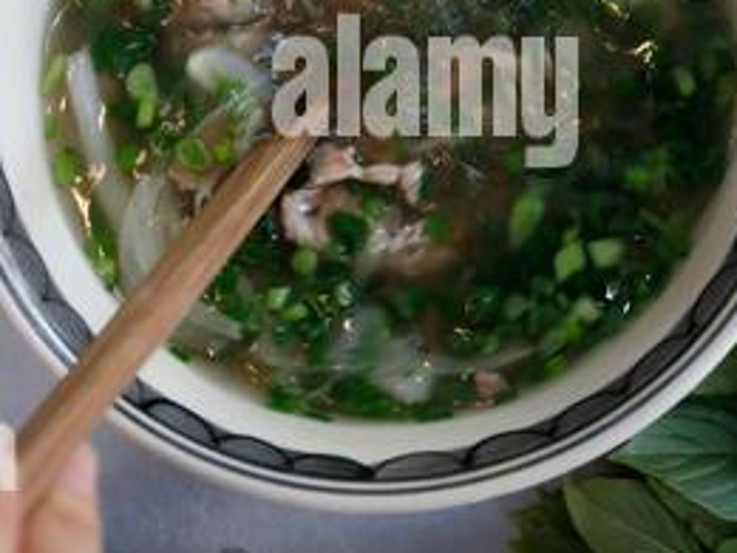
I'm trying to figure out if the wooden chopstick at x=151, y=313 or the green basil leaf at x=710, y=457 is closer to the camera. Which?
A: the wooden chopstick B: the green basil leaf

A

